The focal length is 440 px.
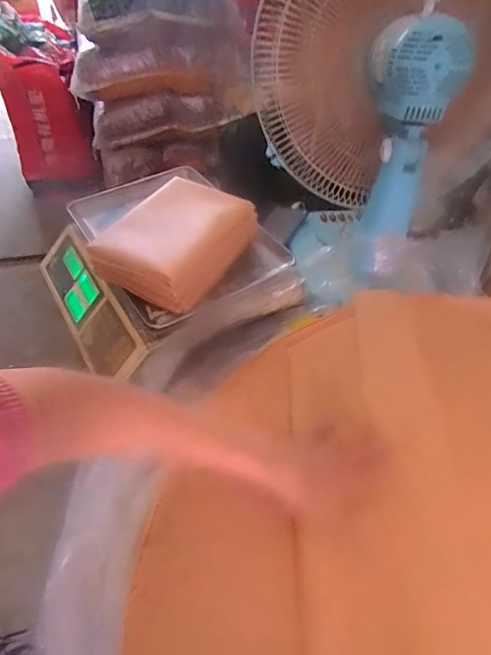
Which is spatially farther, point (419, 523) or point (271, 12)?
point (271, 12)

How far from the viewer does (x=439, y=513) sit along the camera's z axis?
0.459 meters

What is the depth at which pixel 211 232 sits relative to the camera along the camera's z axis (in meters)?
0.599

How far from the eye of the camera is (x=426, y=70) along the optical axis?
0.502m

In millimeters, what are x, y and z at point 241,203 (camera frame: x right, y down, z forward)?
(-5, -177, 632)

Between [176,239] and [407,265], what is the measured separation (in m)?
0.374

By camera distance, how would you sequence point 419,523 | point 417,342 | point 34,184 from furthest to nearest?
point 34,184 > point 417,342 > point 419,523

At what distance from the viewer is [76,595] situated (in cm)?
44.1

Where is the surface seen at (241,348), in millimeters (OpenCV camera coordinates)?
(-6, 30, 643)

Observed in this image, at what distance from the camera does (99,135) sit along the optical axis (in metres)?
1.430

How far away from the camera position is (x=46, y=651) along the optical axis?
0.425 meters

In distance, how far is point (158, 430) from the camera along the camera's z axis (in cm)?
41.7

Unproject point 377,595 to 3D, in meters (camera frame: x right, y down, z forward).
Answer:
(0.126, 0.255, 0.421)

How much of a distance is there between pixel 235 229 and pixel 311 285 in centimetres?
14.2

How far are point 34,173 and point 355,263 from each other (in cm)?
143.6

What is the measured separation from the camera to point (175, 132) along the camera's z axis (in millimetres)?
1454

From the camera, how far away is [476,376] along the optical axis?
0.582 m

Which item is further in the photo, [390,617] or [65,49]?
[65,49]

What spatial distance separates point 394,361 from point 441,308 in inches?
4.96

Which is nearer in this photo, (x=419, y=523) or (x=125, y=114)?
(x=419, y=523)

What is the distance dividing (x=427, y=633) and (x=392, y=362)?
298mm

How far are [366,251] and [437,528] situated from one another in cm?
38.1

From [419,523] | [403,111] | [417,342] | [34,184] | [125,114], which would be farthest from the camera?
[34,184]
